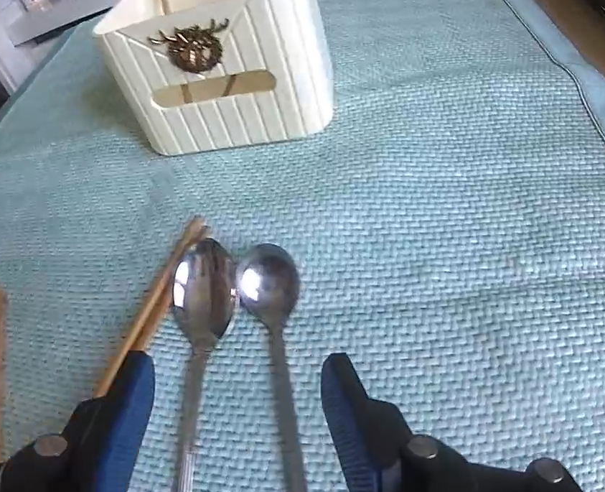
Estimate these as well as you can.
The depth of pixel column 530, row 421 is 18.6cm.
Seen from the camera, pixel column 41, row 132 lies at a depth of 46.2cm.
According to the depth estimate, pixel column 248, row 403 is 22.1cm from the camera.
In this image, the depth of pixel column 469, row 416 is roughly 19.5cm.
